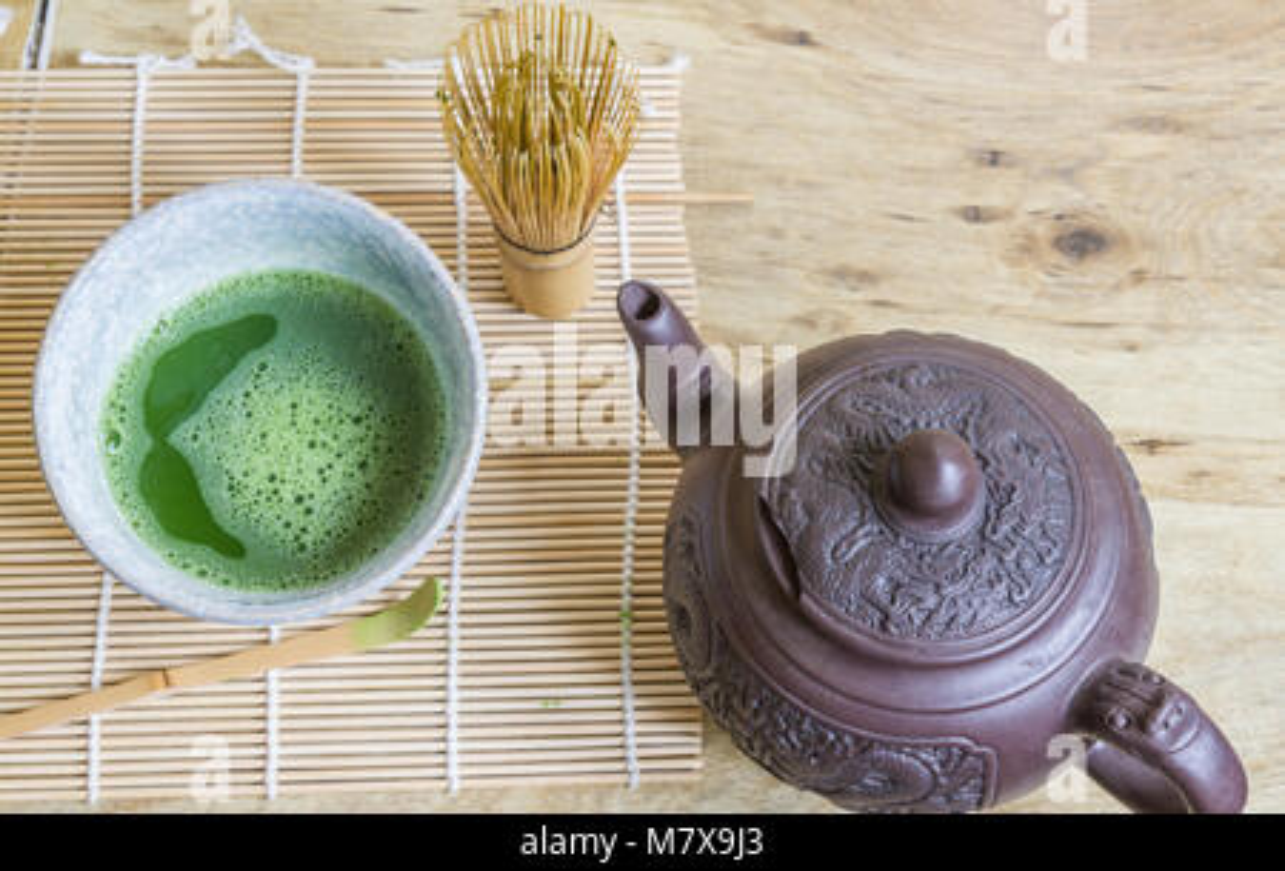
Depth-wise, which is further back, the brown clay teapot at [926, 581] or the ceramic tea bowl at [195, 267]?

the ceramic tea bowl

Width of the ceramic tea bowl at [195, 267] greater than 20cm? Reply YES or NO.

NO

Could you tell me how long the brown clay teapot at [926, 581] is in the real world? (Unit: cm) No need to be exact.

approximately 19cm

